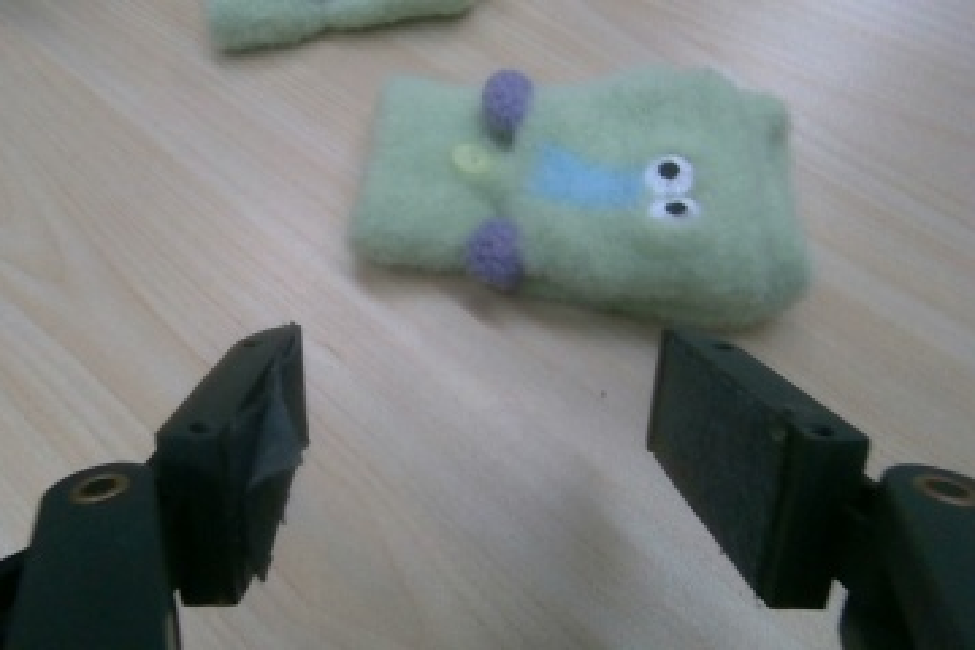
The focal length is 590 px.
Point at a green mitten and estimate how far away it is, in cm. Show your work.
Pixel: (599, 193)
Edges: (374, 133), (793, 218)
Size in the image = sqrt((793 - 374)^2 + (218 - 133)^2) = 428 px
True size ≈ 10.5 cm
Depth = focal length * true size / size in the image = 590 * 10.5 / 428 = 14.5 cm
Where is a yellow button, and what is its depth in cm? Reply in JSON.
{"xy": [469, 155], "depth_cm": 15.1}
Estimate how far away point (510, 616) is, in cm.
11.6
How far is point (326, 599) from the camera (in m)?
0.119
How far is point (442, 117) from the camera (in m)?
0.157
